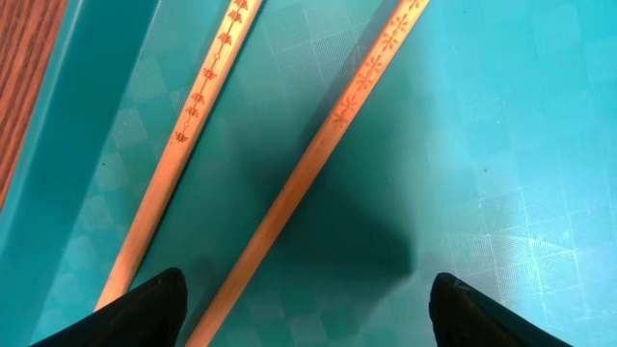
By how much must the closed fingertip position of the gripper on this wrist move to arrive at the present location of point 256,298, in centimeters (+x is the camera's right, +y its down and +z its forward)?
(-1.9, 1.2, 2.0)

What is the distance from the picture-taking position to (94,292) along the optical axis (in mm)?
120

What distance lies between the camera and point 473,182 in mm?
102

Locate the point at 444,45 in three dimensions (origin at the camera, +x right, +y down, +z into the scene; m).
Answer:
(0.041, -0.039, 0.094)

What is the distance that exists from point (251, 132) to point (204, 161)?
0.063 ft

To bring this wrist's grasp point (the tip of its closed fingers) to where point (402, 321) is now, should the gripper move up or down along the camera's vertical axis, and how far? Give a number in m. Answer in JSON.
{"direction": "down", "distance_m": 0.020}

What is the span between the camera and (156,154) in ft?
0.352

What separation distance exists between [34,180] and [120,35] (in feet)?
0.173

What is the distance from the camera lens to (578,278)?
4.09 inches

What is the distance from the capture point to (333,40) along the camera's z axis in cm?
9.6

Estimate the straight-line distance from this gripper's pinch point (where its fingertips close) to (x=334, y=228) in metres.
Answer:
0.022

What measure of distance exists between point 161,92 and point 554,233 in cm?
13.8

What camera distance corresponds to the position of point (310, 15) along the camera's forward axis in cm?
9.5

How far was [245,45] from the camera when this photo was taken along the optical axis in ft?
0.324

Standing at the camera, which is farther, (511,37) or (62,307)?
(62,307)

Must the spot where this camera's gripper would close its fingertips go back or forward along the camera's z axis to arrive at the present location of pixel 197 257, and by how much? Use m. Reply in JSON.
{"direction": "forward", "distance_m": 0.019}

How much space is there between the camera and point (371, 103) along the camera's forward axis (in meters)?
0.099

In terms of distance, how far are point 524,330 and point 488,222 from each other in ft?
0.158

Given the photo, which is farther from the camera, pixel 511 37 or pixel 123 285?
pixel 123 285

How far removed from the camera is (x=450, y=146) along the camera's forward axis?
100 millimetres

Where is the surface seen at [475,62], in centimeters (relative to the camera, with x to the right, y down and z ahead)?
(5.0, -3.4, 9.4)

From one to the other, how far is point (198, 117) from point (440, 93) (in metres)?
0.077

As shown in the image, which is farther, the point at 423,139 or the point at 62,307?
the point at 62,307

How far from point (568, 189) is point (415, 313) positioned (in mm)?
65

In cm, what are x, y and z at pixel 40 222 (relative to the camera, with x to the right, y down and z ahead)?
(-9.2, 1.6, 10.6)
